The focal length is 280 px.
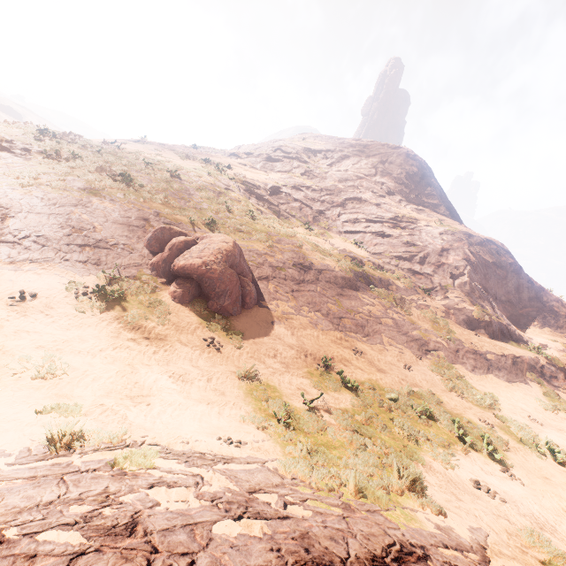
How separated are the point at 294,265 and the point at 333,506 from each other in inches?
520

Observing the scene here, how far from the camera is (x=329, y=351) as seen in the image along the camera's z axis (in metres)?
12.5

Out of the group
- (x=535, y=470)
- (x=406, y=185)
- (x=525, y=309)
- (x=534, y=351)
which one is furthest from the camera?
(x=406, y=185)

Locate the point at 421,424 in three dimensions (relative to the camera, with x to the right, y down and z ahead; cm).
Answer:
(462, 474, 945)

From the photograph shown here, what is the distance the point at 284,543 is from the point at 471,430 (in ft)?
33.3

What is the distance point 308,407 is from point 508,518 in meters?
4.94

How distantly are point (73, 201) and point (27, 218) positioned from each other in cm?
211

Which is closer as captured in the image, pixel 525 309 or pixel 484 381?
pixel 484 381

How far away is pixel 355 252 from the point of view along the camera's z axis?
23203 mm

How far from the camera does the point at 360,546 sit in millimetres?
3150

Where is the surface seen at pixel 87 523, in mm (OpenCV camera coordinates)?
(-1866, 2295, 2695)

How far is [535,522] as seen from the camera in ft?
21.0

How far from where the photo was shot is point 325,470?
5.23m

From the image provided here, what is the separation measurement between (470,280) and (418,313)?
31.7ft

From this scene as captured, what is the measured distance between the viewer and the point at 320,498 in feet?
14.1

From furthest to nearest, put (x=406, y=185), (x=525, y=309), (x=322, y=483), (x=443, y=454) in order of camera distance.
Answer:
(x=406, y=185)
(x=525, y=309)
(x=443, y=454)
(x=322, y=483)

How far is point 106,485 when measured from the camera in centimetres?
351

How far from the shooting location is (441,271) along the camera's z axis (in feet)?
78.1

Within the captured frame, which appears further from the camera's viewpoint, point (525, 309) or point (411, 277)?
point (525, 309)

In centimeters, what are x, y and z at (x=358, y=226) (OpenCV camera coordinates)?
(738, -548, 2762)

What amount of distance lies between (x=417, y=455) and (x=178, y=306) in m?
9.36

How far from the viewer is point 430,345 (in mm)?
16125

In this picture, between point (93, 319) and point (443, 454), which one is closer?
point (443, 454)
